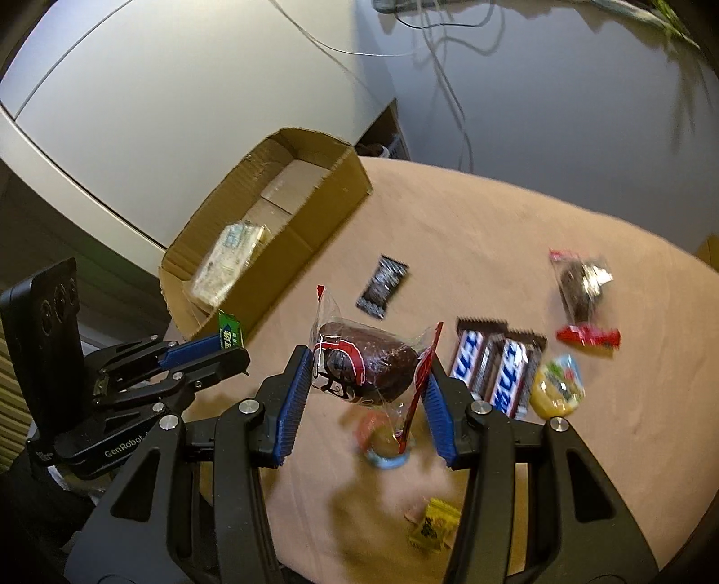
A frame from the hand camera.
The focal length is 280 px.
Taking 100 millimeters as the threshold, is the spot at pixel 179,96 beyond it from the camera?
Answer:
yes
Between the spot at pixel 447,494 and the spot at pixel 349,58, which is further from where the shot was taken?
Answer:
the spot at pixel 349,58
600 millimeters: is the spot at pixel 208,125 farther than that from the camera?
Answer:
no
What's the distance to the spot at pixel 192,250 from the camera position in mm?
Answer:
331 millimeters
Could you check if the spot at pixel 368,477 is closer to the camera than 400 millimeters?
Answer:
yes
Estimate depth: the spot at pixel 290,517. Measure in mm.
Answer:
171 millimeters
